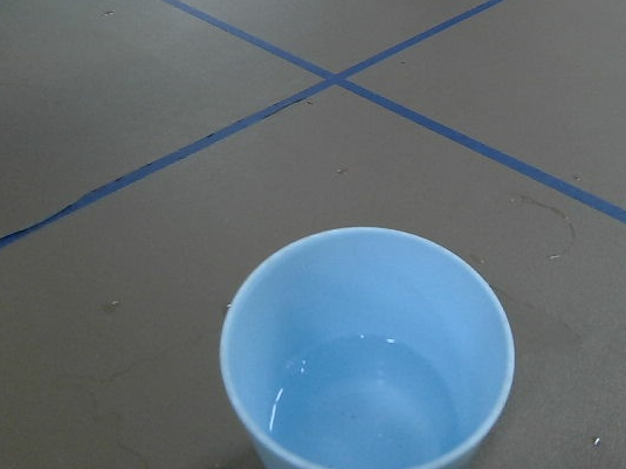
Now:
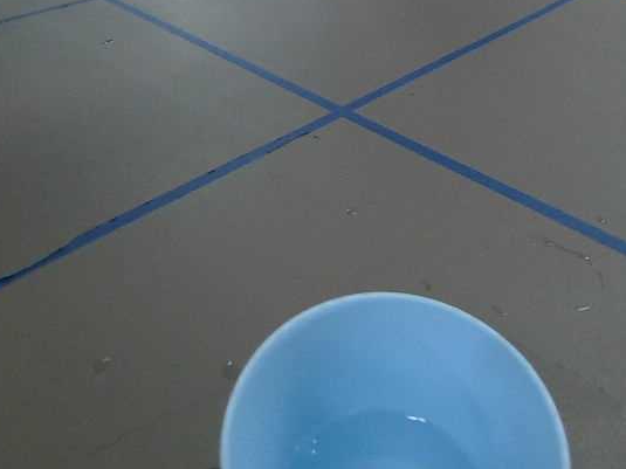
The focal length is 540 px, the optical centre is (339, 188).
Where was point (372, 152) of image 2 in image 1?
[363, 117]
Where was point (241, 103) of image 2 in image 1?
[238, 71]
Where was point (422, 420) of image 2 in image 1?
[399, 342]
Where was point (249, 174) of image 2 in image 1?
[246, 138]
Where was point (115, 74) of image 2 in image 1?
[116, 44]
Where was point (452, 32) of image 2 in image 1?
[443, 2]
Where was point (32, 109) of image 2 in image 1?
[37, 78]
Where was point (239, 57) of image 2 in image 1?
[236, 28]
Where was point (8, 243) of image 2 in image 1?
[21, 201]
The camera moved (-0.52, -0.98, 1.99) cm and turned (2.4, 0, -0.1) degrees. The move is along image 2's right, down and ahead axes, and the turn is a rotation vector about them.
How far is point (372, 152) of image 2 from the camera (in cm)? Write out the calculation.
In image 1: (363, 117)
Lens distortion: small
Corrected for the turn = (363, 117) rotated by (-2.4, 0, 0.1) degrees = (363, 140)
Parallax in y = 140 - 152 = -12 px
Pixels from centre = 140 - 188 = -48 px
Depth = (focal length · move down - pixels from centre · move ahead) / parallax = (540 · (-0.98) - (-48) · 1.99) / (-12) = (-529.2 - (-95.52)) / (-12) = -433.68 / (-12) = 36.1 cm
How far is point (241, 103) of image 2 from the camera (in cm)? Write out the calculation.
In image 1: (238, 71)
Lens distortion: small
Corrected for the turn = (238, 71) rotated by (-2.4, 0, 0.1) degrees = (239, 94)
Parallax in y = 94 - 103 = -9 px, too small to triangulate
Depth by eye ≈ 41.7 cm
